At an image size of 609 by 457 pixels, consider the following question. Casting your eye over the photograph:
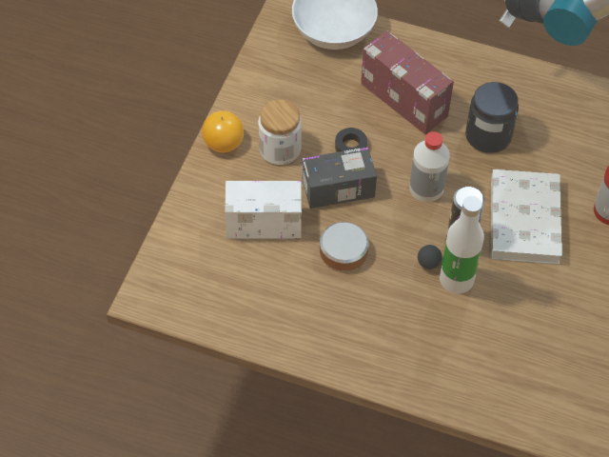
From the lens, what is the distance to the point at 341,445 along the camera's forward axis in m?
2.819

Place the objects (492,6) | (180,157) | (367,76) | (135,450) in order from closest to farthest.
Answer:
(367,76) < (135,450) < (180,157) < (492,6)

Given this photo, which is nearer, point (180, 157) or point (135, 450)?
point (135, 450)

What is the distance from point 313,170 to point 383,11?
123.0 cm

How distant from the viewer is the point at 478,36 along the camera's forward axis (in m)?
3.448

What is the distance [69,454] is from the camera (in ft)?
9.187

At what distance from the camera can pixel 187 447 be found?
2.811 m

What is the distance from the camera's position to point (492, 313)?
2288 millimetres

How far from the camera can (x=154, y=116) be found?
329.3 centimetres

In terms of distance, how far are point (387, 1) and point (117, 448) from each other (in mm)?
1407

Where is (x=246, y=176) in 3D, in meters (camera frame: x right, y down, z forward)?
(-0.105, -0.094, 2.440)

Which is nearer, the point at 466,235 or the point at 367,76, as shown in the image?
the point at 466,235

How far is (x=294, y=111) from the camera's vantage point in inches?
94.13

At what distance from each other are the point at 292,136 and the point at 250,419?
0.737 metres

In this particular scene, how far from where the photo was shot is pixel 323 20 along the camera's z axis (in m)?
2.645

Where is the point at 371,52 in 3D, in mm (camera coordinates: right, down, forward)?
(124, -323, 2469)

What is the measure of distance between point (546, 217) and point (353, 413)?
72.1 centimetres
